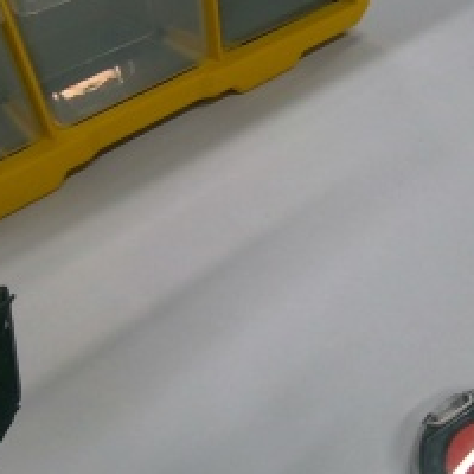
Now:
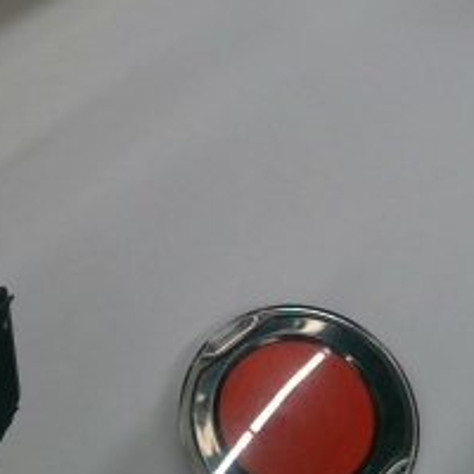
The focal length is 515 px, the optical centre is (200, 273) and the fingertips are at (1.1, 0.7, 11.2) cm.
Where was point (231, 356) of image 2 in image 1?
[452, 426]
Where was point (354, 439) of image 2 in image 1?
out of view
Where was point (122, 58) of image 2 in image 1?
[322, 173]
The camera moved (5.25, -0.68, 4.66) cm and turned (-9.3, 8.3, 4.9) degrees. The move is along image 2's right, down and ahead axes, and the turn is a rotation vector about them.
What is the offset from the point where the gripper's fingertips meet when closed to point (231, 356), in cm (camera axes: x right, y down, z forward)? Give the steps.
Match in image 1: (452, 426)
Lens distortion: small
With the camera's turn undone = (452, 426) rotated by (9.3, -8.3, -4.9) degrees = (367, 316)
Parallax in x = 367 − 231 = 136 px
Pixels from centre = 367 − 200 = 167 px
Depth = (focal length × move right − pixels from centre × move ahead) / parallax = (515 × 5.25 − 167 × 4.66) / 136 = (2703.75 − 778.22) / 136 = 1925.53 / 136 = 14.2 cm
Right of the camera = (x − centre x) × depth / focal length = (231 − 200) × 14.2 / 515 = 0.9 cm
Down from the camera = (y − centre y) × depth / focal length = (356 − 273) × 14.2 / 515 = 2.3 cm
Offset = (right, down, depth) − fingertips = (0.9, 2.3, 14.2) − (1.1, 0.7, 11.2) = (-0.2, 1.6, 3.0) cm
Would the fingertips close on that exact spot? no
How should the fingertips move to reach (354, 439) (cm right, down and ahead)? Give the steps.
Match in image 1: out of view, so can't triangulate
Depth by eye ≈ 12.8 cm
Right of the camera = (x − centre x) × depth / focal length = (354 − 200) × 12.8 / 515 = 3.8 cm
Down from the camera = (y − centre y) × depth / focal length = (439 − 273) × 12.8 / 515 = 4.1 cm
Offset = (right, down, depth) − fingertips = (3.8, 4.1, 12.8) − (1.1, 0.7, 11.2) = (2.7, 3.4, 1.6) cm
Would the fingertips close on that exact spot? no
